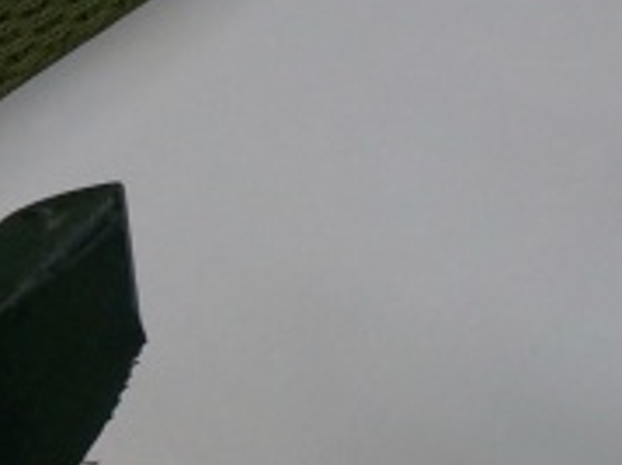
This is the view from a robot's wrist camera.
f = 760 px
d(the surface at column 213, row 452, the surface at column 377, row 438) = 5.7 cm
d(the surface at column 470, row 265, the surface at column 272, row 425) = 9.8 cm
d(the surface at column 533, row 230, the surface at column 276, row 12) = 22.5 cm
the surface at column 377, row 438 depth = 26.6 cm
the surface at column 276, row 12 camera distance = 45.1 cm
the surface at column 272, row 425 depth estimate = 27.9 cm
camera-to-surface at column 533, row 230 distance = 30.9 cm
